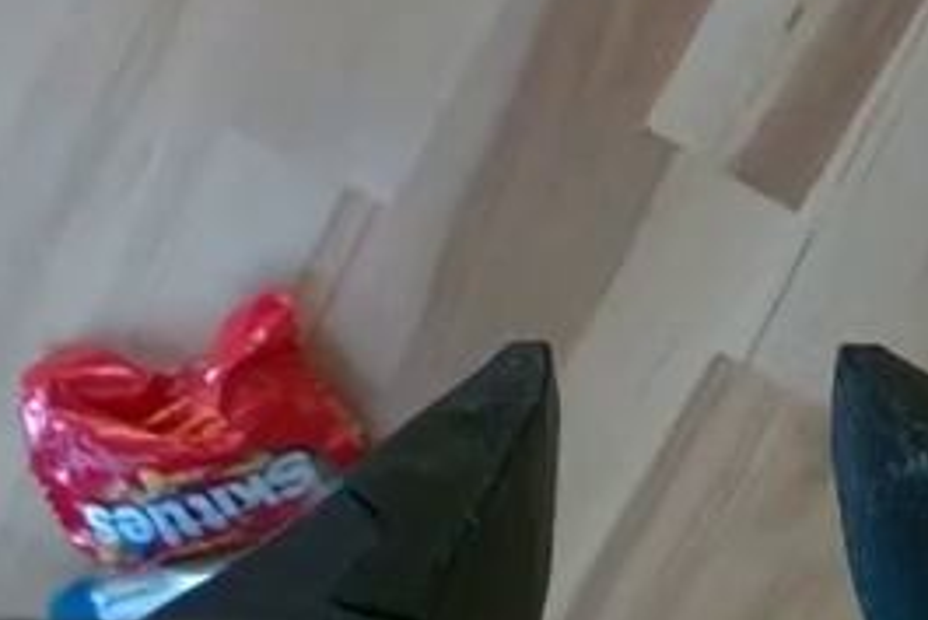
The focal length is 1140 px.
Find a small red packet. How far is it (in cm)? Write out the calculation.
Position in the image: (187, 457)
Endpoints: (39, 480), (333, 399)
Span in pixels = √((333 - 39)² + (480 - 399)²) = 305 px
True span ≈ 7.4 cm
Distance = focal length × true span / span in pixels = 1140 × 7.4 / 305 = 27.7 cm
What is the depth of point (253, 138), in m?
0.274
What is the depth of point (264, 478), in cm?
26.5
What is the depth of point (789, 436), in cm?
29.2
